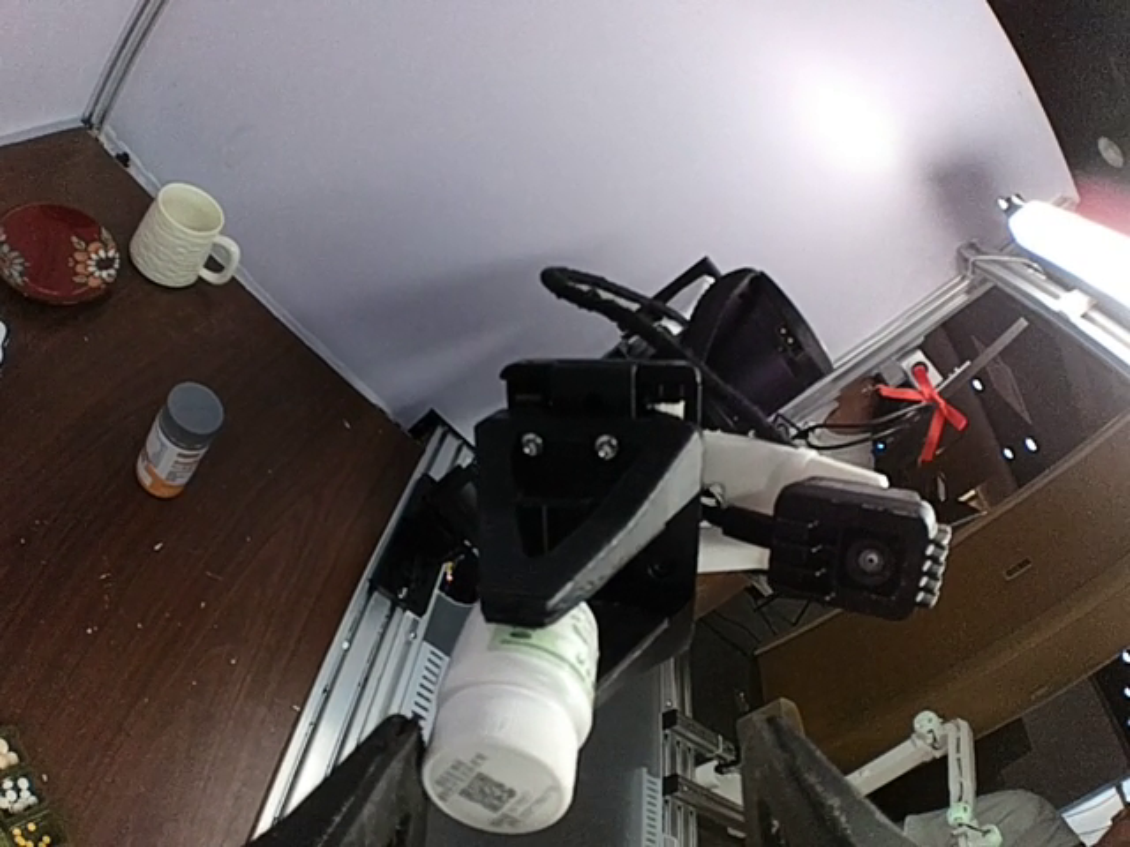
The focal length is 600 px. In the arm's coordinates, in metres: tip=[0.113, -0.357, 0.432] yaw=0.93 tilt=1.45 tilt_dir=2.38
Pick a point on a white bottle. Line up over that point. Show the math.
White bottle: at (516, 696)
Going straight down, the gripper lands at: (587, 749)
Error right in the image ≈ -0.016 m
Error up in the image ≈ 0.004 m
Image right, in the arm's axes = (cos(yaw), sin(yaw)) = (cos(0.93), sin(0.93)) = (0.598, 0.802)
Image up, in the arm's axes = (-sin(yaw), cos(yaw)) = (-0.802, 0.598)
Move = error right × image right + error up × image up = -0.016 × (0.598, 0.802) + 0.004 × (-0.802, 0.598) = (-0.013, -0.010) m
Goal = tip + move = (0.113, -0.357) + (-0.013, -0.010) = (0.100, -0.367) m
Length of the move = √((-0.013)² + (-0.010)²) = 0.016 m
Lined up before moving (within 0.02 m)? 0.016 < 0.02, so yes
